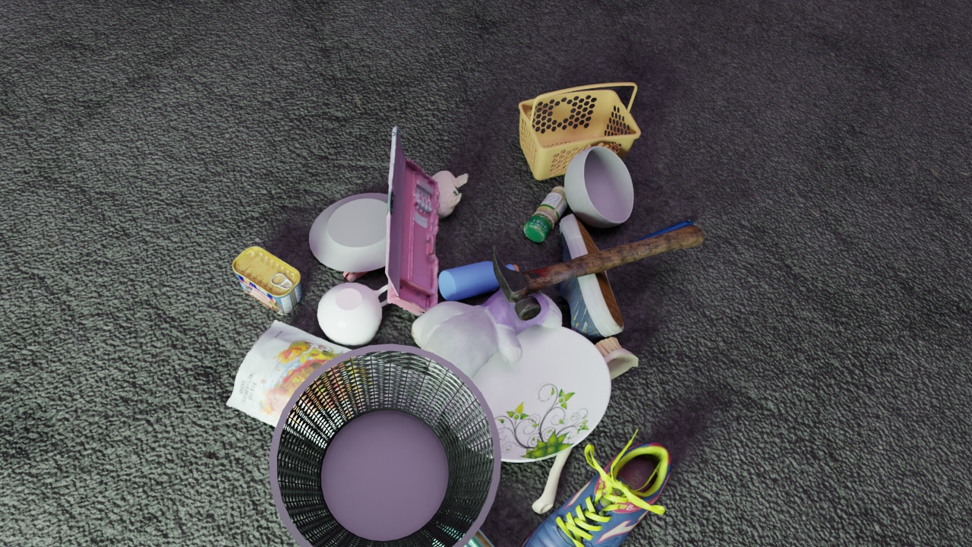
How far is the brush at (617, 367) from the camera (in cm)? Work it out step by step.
Edges: (628, 350), (532, 509)
Physical size across the line of sight ≈ 25.3 cm
Apparent size = sqrt((628 - 532)^2 + (509 - 350)^2) = 186 px
Focal length ≈ 700 px
Depth = focal length * physical size / apparent size = 700 * 25.3 / 186 = 95.2 cm
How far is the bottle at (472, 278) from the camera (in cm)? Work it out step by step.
Edges: (438, 289), (495, 276)
Physical size across the line of sight ≈ 8.9 cm
Apparent size = sqrt((495 - 438)^2 + (289 - 276)^2) = 58 px
Depth = focal length * physical size / apparent size = 700 * 8.9 / 58 = 107.4 cm
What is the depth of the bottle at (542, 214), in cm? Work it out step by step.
Edges: (564, 189), (529, 240)
Physical size across the line of sight ≈ 10.2 cm
Apparent size = sqrt((564 - 529)^2 + (240 - 189)^2) = 62 px
Depth = focal length * physical size / apparent size = 700 * 10.2 / 62 = 115.2 cm
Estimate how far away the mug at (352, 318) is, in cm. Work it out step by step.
Edges: (317, 314), (382, 314)
Physical size across the line of sight ≈ 9.3 cm
Apparent size = 382 - 317 = 65 px
Depth = focal length * physical size / apparent size = 700 * 9.3 / 65 = 100.2 cm
